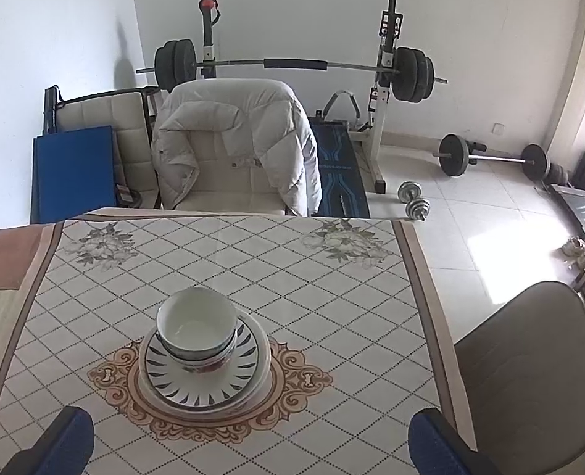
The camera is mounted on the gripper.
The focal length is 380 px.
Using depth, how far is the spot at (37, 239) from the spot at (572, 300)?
roughly 121.5 centimetres

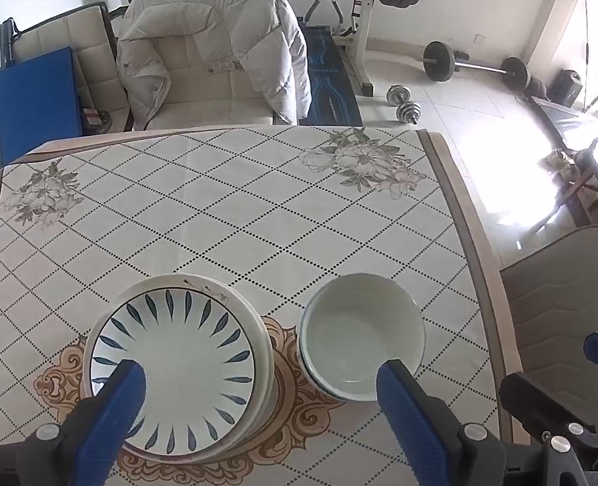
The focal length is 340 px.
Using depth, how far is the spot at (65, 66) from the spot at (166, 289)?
roughly 94.8 centimetres

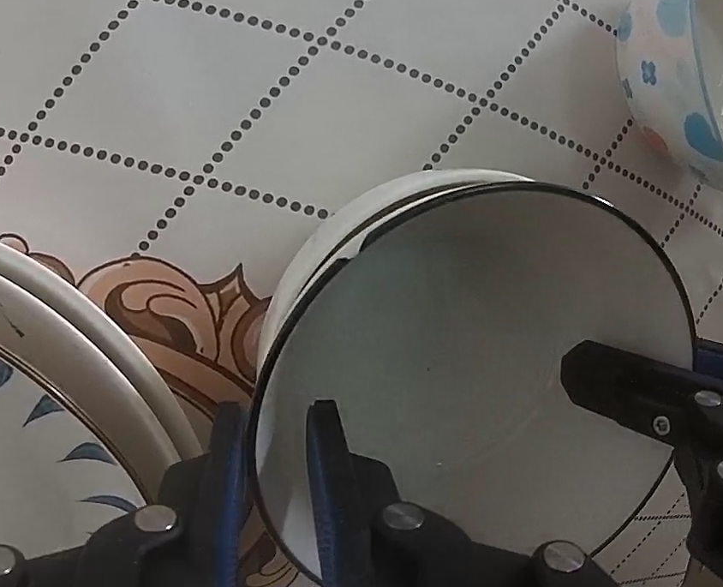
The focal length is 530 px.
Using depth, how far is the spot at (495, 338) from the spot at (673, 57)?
roughly 11.7 centimetres

